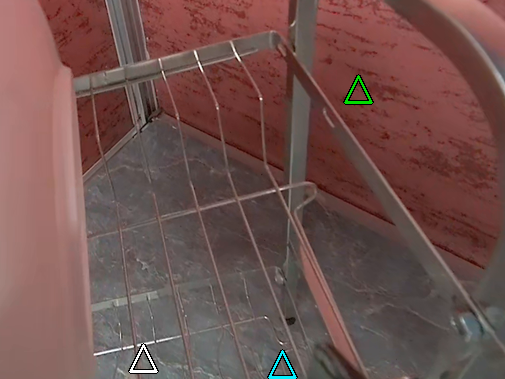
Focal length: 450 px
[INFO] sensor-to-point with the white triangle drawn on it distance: 50.4 cm.
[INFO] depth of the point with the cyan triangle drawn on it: 51.2 cm.
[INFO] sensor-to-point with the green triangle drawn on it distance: 52.1 cm.
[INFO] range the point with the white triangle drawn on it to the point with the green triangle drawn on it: 35.2 cm.
